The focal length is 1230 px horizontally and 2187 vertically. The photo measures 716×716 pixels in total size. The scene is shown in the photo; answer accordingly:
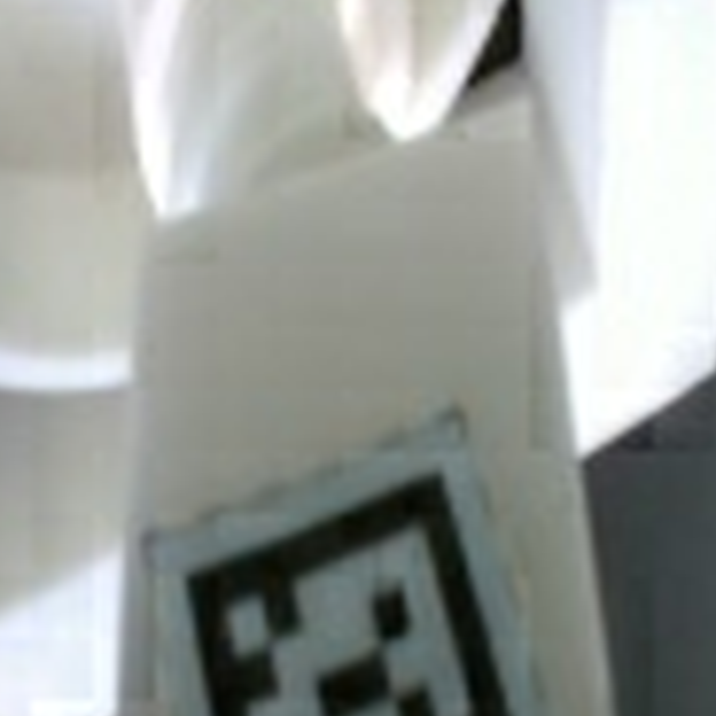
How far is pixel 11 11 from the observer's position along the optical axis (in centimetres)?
15.3

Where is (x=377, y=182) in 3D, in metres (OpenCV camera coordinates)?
(0.001, -0.008, 0.095)

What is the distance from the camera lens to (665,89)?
162mm

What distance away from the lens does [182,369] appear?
0.089 metres

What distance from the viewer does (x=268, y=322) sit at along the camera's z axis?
0.090 metres

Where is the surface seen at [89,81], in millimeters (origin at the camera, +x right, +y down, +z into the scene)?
(-35, -20, 158)

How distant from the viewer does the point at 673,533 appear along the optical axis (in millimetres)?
253

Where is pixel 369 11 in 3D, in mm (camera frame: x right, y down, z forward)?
(1, -22, 141)

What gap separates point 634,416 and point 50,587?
8.6 centimetres

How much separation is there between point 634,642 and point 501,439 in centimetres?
18.7

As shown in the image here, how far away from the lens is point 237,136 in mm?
101

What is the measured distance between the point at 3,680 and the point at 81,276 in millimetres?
37

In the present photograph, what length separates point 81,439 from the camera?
0.568ft

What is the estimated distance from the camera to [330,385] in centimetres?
8.9

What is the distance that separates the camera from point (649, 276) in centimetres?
17.5

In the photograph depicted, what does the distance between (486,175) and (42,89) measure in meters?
0.080
